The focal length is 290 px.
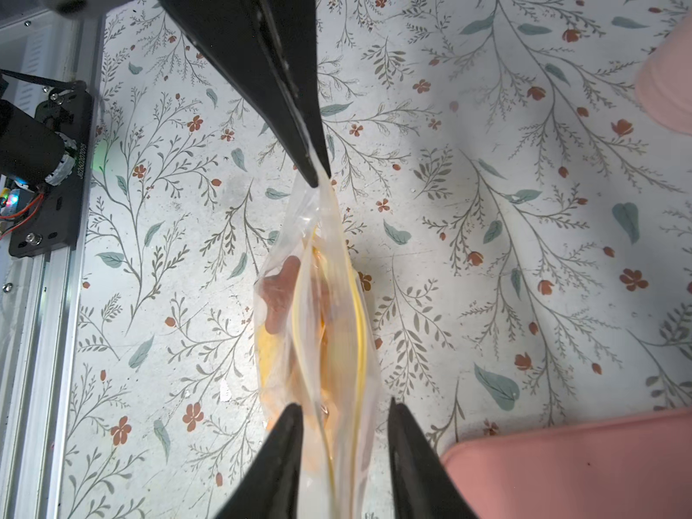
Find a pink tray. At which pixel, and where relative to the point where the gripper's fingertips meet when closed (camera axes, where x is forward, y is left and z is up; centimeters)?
(621, 463), offset (8.5, -17.0, -6.9)

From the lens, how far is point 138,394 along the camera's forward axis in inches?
9.69

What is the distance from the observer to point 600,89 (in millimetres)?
257

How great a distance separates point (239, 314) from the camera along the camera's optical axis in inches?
9.92

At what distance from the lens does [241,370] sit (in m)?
0.238

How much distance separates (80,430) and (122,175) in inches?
9.10

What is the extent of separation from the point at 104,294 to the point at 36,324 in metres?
0.072

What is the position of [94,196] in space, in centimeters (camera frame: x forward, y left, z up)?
(31.7, 27.3, 6.4)

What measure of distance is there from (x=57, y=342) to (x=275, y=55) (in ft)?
1.078

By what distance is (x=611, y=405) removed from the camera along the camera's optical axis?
0.192 m

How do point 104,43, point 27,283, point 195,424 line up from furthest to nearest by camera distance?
point 104,43, point 27,283, point 195,424

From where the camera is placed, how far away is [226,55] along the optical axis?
8.9 cm

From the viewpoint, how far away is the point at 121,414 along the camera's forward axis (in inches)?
9.59

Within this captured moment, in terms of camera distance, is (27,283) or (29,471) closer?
(29,471)

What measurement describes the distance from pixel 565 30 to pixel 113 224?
1.609 feet

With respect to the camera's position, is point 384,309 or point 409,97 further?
point 409,97

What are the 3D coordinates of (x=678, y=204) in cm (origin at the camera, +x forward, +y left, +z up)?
(22.0, -25.5, 3.9)

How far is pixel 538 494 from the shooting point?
18.3cm
